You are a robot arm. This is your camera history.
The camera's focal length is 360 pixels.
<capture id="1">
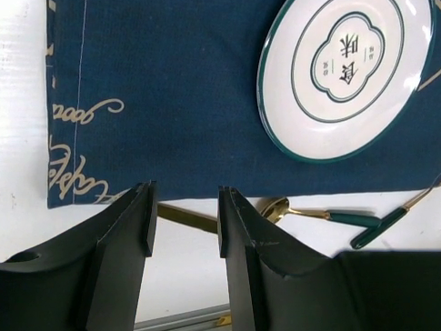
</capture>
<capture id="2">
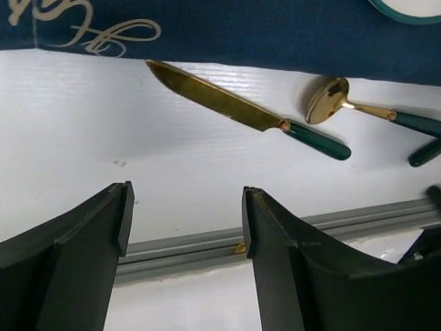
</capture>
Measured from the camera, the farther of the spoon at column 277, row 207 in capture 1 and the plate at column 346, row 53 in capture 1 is the spoon.
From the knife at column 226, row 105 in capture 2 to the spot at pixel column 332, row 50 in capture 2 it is 0.075 m.
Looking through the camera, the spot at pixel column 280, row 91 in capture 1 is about 0.296 m away.
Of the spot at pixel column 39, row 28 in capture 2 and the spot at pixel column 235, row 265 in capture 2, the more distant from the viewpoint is the spot at pixel column 235, row 265 in capture 2.
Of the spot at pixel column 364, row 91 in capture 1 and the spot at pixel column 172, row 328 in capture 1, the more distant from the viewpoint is the spot at pixel column 172, row 328 in capture 1.
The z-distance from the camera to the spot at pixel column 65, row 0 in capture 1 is 0.205 m.
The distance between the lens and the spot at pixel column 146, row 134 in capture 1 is 0.268 m.
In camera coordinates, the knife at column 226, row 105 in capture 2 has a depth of 0.238 m.
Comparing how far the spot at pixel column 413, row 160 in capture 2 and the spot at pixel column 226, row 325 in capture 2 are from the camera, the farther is the spot at pixel column 226, row 325 in capture 2.
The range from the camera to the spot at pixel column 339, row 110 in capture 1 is 0.338 m.
